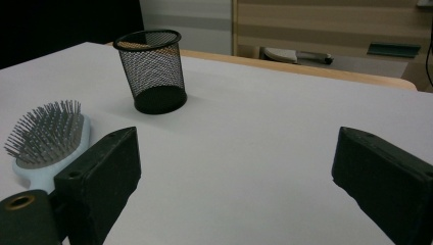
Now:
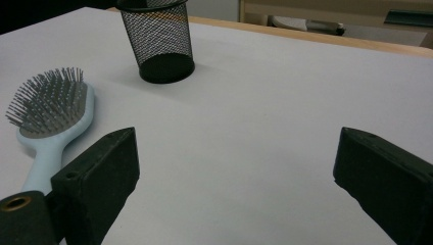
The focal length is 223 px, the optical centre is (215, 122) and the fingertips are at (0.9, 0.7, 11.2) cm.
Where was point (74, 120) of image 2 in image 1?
[69, 151]
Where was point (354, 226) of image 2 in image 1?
out of view
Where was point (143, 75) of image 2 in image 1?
[138, 106]
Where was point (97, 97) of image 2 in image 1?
[93, 128]
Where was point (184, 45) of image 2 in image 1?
[176, 78]
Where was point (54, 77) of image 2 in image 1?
[53, 109]
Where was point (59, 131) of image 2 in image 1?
[54, 161]
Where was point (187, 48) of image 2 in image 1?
[179, 81]
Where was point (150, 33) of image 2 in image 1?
[145, 68]
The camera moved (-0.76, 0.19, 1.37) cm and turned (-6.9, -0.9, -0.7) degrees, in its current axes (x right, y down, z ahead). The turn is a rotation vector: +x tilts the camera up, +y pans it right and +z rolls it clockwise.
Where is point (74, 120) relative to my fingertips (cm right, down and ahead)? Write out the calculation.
Same point in image 1: (69, 151)
Lens distortion: small
Corrected for the turn = (69, 151) rotated by (6.9, 0.9, 0.7) degrees = (75, 122)
Parallax in y = 122 - 120 = 2 px, too small to triangulate
Depth ≈ 22.2 cm
Right of the camera ≈ -14.3 cm
Down from the camera ≈ -0.1 cm
From the fingertips = (right, down, depth) - fingertips = (-14.3, -0.1, 22.2) - (0.9, 0.7, 11.2) = (-15.2, -0.8, 11.0) cm
Between the fingers? no
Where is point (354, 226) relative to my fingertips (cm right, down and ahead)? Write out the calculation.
Same point in image 1: out of view, so can't triangulate
Depth ≈ 15.7 cm
Right of the camera = (x - centre x) · depth / focal length = (354 - 215) · 15.7 / 223 = 9.8 cm
Down from the camera = (y - centre y) · depth / focal length = (226 - 122) · 15.7 / 223 = 7.3 cm
From the fingertips = (right, down, depth) - fingertips = (9.8, 7.3, 15.7) - (0.9, 0.7, 11.2) = (8.9, 6.6, 4.5) cm
Between the fingers? no
